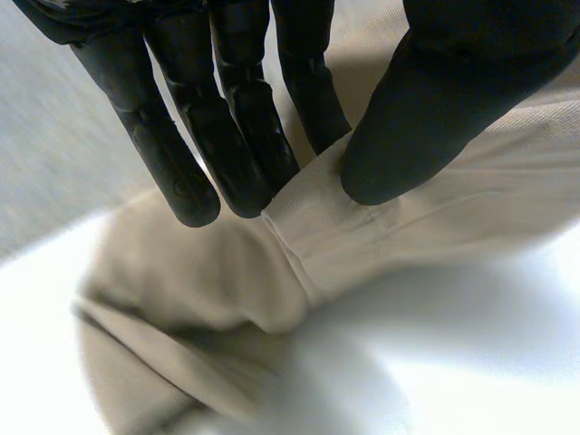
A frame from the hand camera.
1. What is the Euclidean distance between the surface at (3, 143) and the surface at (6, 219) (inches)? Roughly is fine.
5
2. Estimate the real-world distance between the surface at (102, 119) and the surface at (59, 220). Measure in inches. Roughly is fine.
7
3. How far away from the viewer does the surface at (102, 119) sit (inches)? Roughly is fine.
23
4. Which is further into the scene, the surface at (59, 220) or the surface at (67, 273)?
surface at (59, 220)
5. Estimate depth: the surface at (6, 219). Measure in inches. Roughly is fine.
22
